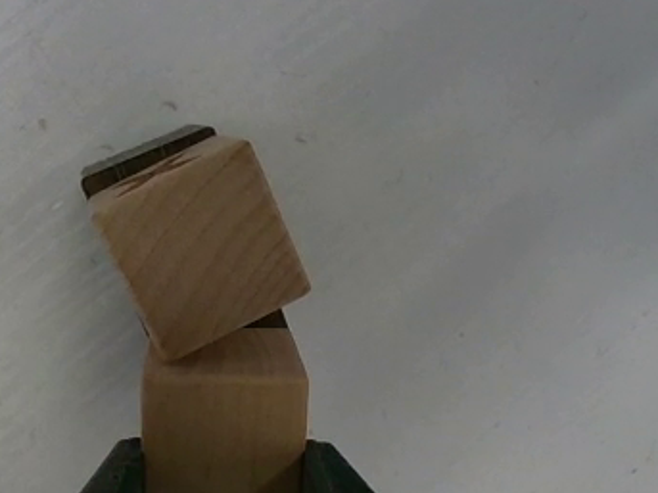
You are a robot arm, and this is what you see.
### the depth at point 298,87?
Approx. 187 mm

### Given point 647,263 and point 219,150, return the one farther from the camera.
Point 647,263

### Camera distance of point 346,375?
Approx. 204 mm

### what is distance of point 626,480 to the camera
Approx. 240 mm

